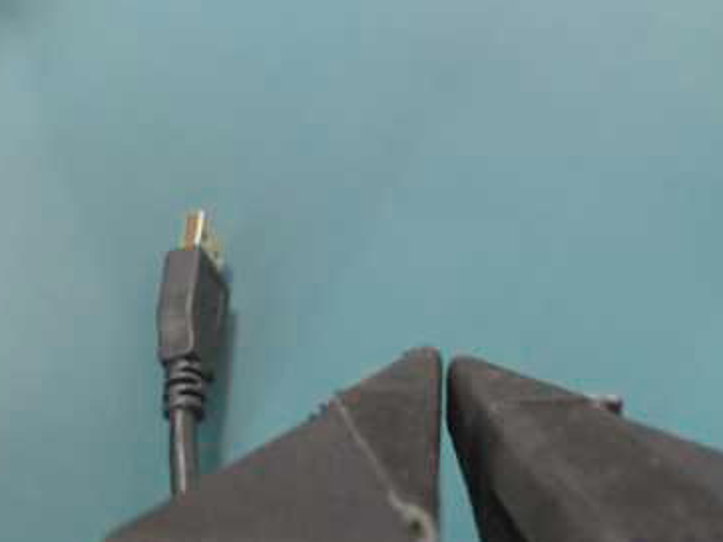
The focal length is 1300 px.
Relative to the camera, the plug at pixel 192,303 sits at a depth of 27.4 cm.
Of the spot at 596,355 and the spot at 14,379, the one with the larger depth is the spot at 596,355.
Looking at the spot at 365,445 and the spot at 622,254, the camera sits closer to the spot at 365,445.
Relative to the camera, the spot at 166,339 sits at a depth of 26.8 cm.
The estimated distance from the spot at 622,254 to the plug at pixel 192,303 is 12.0 cm.
